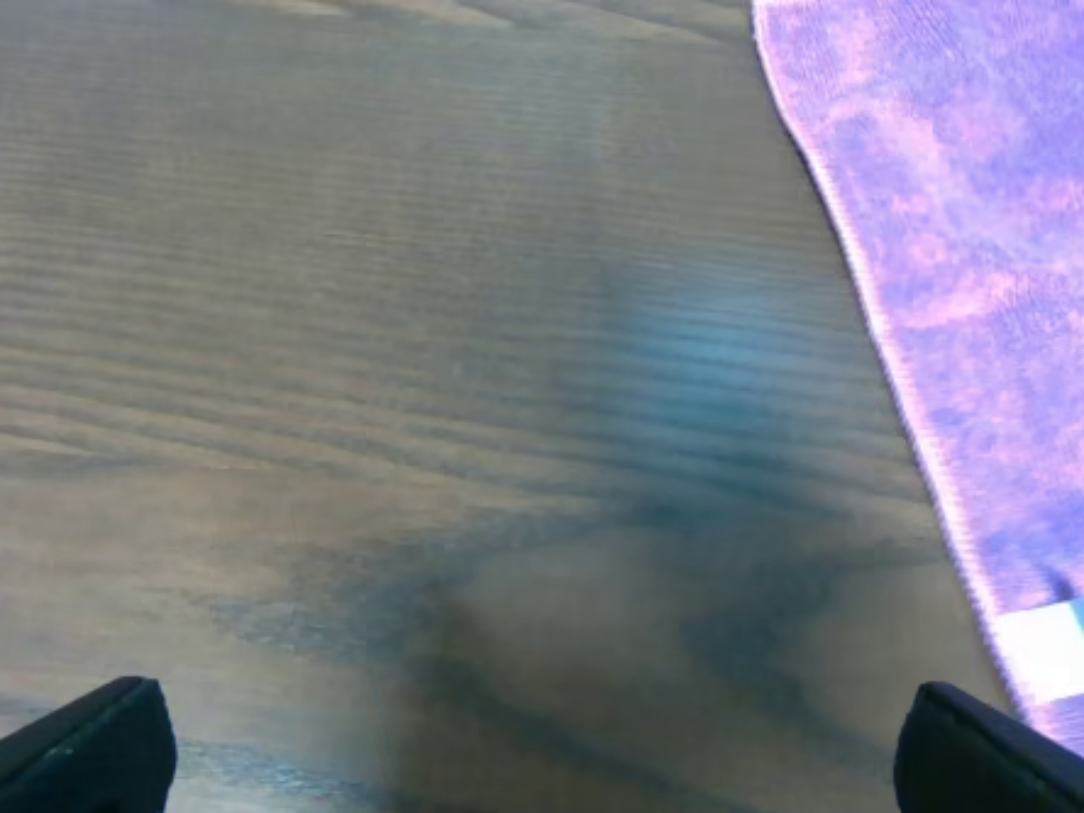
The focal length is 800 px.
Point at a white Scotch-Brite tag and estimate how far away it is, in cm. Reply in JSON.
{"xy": [1068, 643], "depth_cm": 19.5}
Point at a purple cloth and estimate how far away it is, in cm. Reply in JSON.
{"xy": [1051, 145], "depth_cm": 26.9}
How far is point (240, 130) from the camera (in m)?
0.263
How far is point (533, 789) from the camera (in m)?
0.181
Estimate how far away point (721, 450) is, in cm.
21.8
